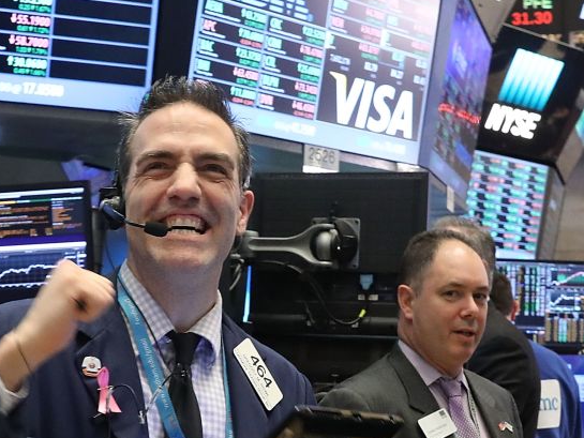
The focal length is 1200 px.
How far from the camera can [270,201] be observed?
3.52 m

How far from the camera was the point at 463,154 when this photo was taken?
20.9ft

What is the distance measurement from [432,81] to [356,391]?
2715 millimetres

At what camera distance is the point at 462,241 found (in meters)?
3.20

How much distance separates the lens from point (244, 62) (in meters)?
4.61

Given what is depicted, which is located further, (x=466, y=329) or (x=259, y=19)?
(x=259, y=19)

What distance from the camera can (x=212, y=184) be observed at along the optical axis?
6.15 ft

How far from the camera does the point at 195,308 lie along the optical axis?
1846 mm

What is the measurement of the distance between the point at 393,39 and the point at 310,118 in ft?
2.04

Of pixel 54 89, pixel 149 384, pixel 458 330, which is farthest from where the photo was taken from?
pixel 54 89

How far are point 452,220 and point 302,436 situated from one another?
7.88ft

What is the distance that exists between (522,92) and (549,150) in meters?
0.61

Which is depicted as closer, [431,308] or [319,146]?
[431,308]

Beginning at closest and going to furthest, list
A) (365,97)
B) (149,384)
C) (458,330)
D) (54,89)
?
(149,384) < (458,330) < (54,89) < (365,97)

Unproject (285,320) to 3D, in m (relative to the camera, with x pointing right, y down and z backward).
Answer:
(-0.02, 0.29, -3.41)

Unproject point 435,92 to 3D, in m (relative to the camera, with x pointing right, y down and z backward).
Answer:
(0.64, -0.56, -5.34)

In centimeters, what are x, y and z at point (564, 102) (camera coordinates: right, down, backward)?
(200, -86, -884)

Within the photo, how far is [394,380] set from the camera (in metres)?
2.92

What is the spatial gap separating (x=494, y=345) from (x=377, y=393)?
132cm

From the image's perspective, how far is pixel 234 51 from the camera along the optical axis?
180 inches

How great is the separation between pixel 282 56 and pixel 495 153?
4105 mm

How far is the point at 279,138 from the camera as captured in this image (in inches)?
186

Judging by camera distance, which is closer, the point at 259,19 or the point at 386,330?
the point at 386,330
